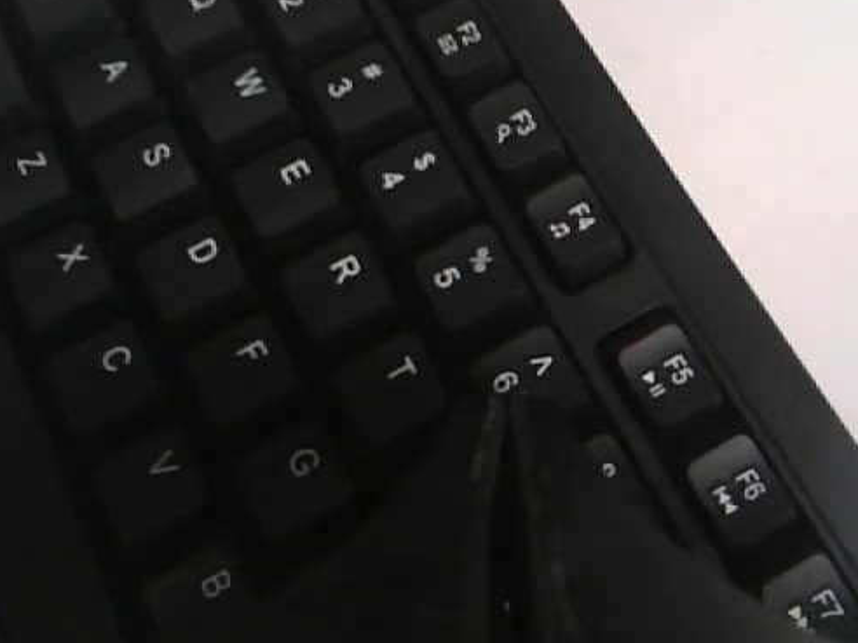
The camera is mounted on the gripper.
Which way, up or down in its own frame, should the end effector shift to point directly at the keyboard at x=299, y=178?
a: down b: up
b
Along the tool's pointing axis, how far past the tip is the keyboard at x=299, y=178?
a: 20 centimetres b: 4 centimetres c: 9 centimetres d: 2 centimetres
b
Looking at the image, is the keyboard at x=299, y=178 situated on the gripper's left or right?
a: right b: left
b
